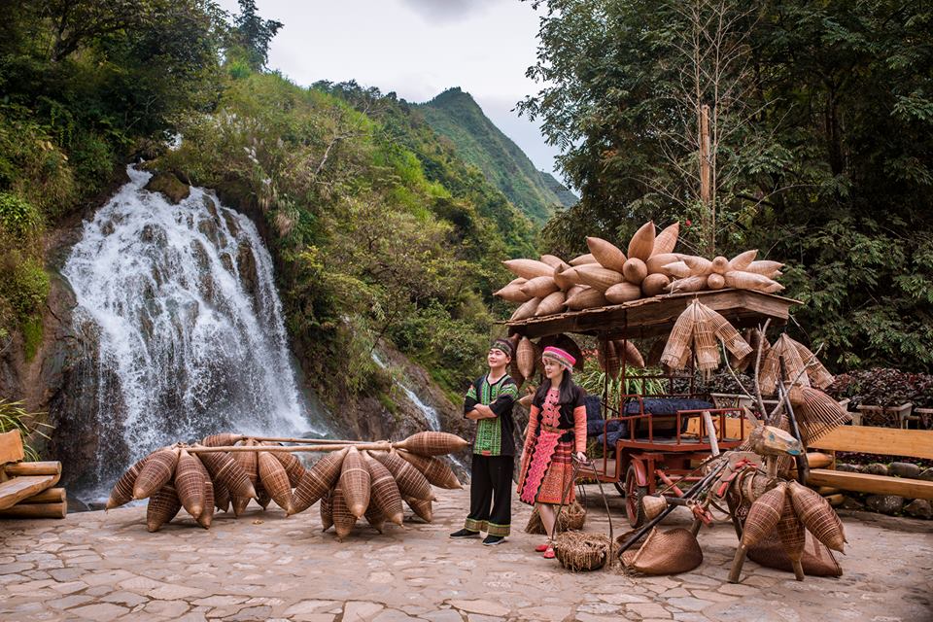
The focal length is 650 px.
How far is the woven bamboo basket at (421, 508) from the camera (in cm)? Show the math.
Edge pixels: (405, 501), (432, 501)
Actual span ≈ 25.9 cm
Span in the image = 432 − 405 = 27 px
Depth = focal length × actual span / span in the image = 650 × 25.9 / 27 = 623.5 cm
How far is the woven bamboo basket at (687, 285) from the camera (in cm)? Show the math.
Edge pixels: (667, 288), (706, 281)
Actual span ≈ 32.0 cm
Span in the image = √((706 − 667)² + (288 − 281)²) = 40 px
Depth = focal length × actual span / span in the image = 650 × 32.0 / 40 = 520.0 cm
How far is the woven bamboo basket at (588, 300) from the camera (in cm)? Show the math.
Edge pixels: (565, 302), (604, 296)
Actual span ≈ 36.4 cm
Span in the image = √((604 − 565)² + (302 − 296)²) = 39 px
Depth = focal length × actual span / span in the image = 650 × 36.4 / 39 = 606.7 cm
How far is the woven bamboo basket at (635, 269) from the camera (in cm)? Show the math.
Edge pixels: (635, 257), (635, 284)
Actual span ≈ 23.4 cm
Span in the image = 284 − 257 = 27 px
Depth = focal length × actual span / span in the image = 650 × 23.4 / 27 = 563.3 cm
